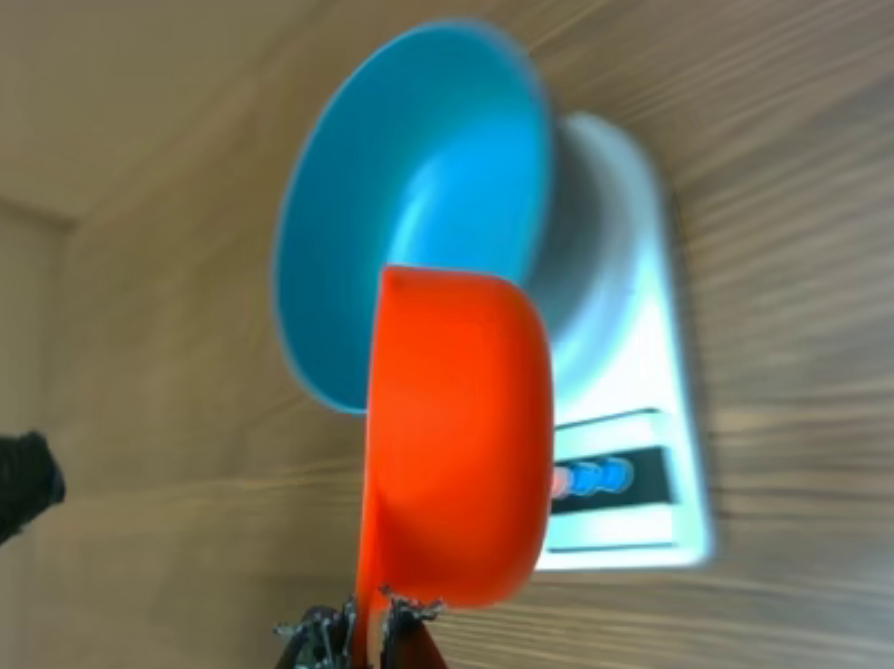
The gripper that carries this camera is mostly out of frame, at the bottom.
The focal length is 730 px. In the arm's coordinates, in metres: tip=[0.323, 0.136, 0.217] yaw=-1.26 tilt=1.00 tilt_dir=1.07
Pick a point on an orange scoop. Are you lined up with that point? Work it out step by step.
Orange scoop: at (459, 390)
Where the gripper would land if lowered straight down: (865, 590)
Offset right in the picture ~ 0.009 m, after correcting for the viewing angle (in raw pixels, the point is left of the landing spot)
Offset up in the picture ~ 0.034 m
Picture right, in the arm's axes = (cos(yaw), sin(yaw)) = (cos(-1.26), sin(-1.26)) = (0.306, -0.952)
Picture up, in the arm's axes = (-sin(yaw), cos(yaw)) = (0.952, 0.306)
Move = offset right * picture right + offset up * picture up = 0.009 * (0.306, -0.952) + 0.034 * (0.952, 0.306) = (0.035, 0.002) m
Target = tip + move = (0.323, 0.136) + (0.035, 0.002) = (0.358, 0.138) m
Length of the move = sqrt(0.035**2 + 0.002**2) = 0.035 m
Lined up (within 0.02 m)? 0.035 >= 0.02, so no
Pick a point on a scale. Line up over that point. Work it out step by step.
Scale: at (632, 518)
Where the gripper would land if lowered straight down: (865, 590)
Offset right in the picture ~ -0.076 m
Offset up in the picture ~ 0.025 m
Picture right, in the arm's axes = (cos(yaw), sin(yaw)) = (cos(-1.26), sin(-1.26)) = (0.306, -0.952)
Picture up, in the arm's axes = (-sin(yaw), cos(yaw)) = (0.952, 0.306)
Move = offset right * picture right + offset up * picture up = -0.076 * (0.306, -0.952) + 0.025 * (0.952, 0.306) = (0.001, 0.080) m
Target = tip + move = (0.323, 0.136) + (0.001, 0.080) = (0.324, 0.216) m
Length of the move = sqrt(0.001**2 + 0.080**2) = 0.080 m
Lined up to begin with (within 0.02 m)? 0.080 >= 0.02, so no
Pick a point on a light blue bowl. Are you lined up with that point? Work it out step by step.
Light blue bowl: at (419, 187)
Where the gripper would land if lowered straight down: (865, 590)
Offset right in the picture ~ -0.165 m
Offset up in the picture ~ 0.197 m
Picture right, in the arm's axes = (cos(yaw), sin(yaw)) = (cos(-1.26), sin(-1.26)) = (0.306, -0.952)
Picture up, in the arm's axes = (-sin(yaw), cos(yaw)) = (0.952, 0.306)
Move = offset right * picture right + offset up * picture up = -0.165 * (0.306, -0.952) + 0.197 * (0.952, 0.306) = (0.137, 0.217) m
Target = tip + move = (0.323, 0.136) + (0.137, 0.217) = (0.460, 0.353) m
Length of the move = sqrt(0.137**2 + 0.217**2) = 0.257 m
Lined up (within 0.02 m)? 0.257 >= 0.02, so no
